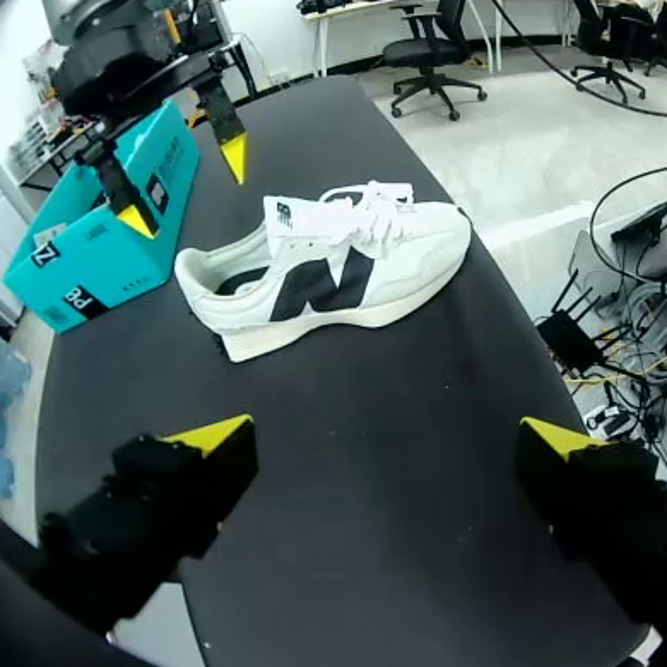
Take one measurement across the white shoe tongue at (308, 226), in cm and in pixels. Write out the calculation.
Actual size ≈ 7.3 cm
Edge pixels: (265, 226), (351, 226)
Apparent size = 351 − 265 = 86 px
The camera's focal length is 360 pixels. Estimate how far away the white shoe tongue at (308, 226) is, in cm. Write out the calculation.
Depth = focal length × actual size / apparent size = 360 × 7.3 / 86 = 30.6 cm
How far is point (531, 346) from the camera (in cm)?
31.2
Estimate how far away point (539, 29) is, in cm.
276.1
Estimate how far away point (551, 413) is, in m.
0.27
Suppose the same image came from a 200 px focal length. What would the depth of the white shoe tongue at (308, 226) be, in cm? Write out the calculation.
Depth = focal length × actual size / apparent size = 200 × 7.3 / 86 = 17.0 cm
